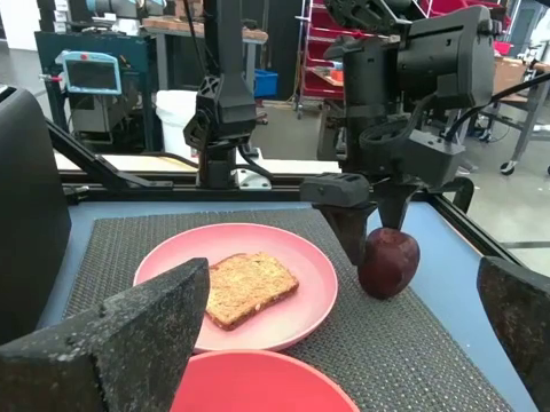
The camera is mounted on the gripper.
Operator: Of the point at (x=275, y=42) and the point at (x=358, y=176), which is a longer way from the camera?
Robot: point at (x=275, y=42)
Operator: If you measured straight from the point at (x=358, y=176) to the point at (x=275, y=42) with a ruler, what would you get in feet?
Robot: 12
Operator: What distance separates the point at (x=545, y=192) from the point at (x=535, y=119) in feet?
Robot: 2
